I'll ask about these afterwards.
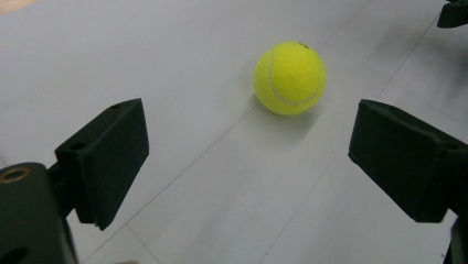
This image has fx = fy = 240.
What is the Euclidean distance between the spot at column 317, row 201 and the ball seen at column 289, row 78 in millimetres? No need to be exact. 106mm.
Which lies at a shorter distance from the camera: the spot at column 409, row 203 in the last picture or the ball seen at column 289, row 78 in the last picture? The spot at column 409, row 203 in the last picture.
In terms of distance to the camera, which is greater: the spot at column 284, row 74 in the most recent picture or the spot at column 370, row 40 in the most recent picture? The spot at column 370, row 40 in the most recent picture.
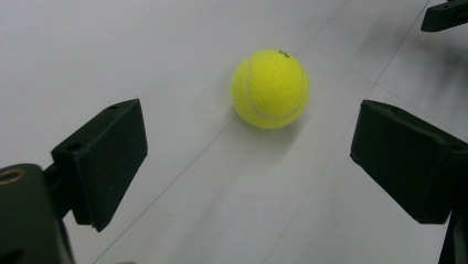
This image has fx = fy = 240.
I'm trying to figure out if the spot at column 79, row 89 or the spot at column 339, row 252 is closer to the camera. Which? The spot at column 339, row 252.
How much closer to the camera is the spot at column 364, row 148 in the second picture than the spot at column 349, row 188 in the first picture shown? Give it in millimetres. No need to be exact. 125mm.
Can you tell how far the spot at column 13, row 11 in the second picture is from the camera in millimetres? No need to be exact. 259mm.
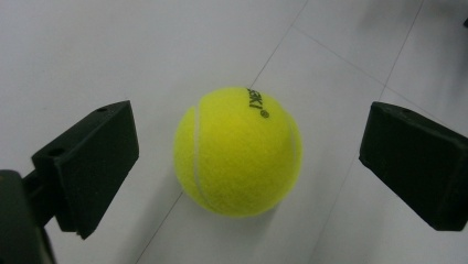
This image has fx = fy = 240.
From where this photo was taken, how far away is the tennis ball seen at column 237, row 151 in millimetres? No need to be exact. 95mm.
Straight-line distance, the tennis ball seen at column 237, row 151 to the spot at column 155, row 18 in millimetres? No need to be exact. 136mm.
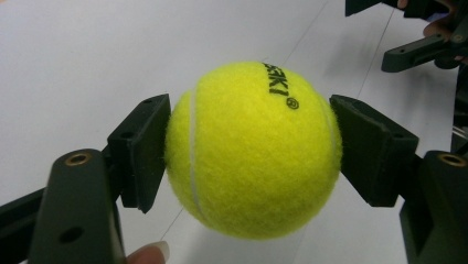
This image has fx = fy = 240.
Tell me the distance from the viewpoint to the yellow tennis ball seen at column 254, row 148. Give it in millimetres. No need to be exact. 76mm.
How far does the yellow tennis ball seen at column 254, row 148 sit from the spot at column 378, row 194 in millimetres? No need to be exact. 48mm.
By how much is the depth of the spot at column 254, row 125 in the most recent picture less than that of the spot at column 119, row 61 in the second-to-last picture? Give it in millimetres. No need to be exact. 87mm.
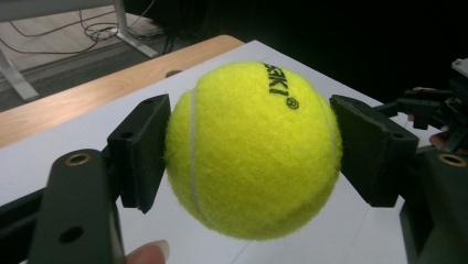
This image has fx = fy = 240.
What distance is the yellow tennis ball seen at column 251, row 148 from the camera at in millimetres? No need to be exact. 75mm.
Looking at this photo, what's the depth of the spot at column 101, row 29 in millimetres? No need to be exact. 1938mm.
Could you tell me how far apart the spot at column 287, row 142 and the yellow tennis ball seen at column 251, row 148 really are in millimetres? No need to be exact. 12mm.
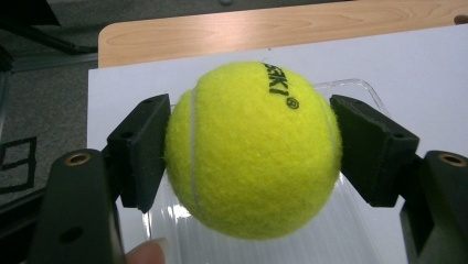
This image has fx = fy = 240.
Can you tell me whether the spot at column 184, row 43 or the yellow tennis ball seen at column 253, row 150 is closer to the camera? The yellow tennis ball seen at column 253, row 150.
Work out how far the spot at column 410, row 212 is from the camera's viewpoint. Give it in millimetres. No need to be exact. 74mm.
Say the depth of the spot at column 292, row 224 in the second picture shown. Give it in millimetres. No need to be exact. 189mm.
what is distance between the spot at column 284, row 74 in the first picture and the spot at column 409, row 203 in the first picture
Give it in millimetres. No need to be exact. 143mm.
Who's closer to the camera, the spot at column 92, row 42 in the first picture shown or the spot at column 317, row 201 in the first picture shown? The spot at column 317, row 201 in the first picture shown.
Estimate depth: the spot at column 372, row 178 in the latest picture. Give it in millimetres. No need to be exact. 83mm.
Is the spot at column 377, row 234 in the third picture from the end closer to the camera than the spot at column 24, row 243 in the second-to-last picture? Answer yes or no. No.
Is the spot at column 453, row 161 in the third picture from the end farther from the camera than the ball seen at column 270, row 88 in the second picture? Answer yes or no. No.
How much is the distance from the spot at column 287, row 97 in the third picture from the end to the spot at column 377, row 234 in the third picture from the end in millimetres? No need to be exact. 184mm.
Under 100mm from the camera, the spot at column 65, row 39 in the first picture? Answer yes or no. No.
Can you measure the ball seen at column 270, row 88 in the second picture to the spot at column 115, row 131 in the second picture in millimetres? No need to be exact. 124mm.
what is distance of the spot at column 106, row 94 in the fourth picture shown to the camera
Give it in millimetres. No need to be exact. 226mm.
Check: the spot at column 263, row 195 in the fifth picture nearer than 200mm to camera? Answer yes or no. Yes.
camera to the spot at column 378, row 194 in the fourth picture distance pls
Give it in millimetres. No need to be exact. 83mm.
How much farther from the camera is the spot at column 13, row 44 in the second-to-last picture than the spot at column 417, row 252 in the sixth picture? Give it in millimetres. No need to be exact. 1558mm.
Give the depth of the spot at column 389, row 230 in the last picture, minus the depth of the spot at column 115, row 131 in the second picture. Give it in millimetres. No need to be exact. 118mm.
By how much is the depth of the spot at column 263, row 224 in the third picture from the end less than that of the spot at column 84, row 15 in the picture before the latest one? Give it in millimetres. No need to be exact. 2001mm.
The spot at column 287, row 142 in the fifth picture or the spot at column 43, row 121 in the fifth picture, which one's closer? The spot at column 287, row 142 in the fifth picture.
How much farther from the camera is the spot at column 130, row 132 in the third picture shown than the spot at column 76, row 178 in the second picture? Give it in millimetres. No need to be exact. 22mm.
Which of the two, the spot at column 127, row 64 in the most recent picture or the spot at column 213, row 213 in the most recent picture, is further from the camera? The spot at column 127, row 64 in the most recent picture.
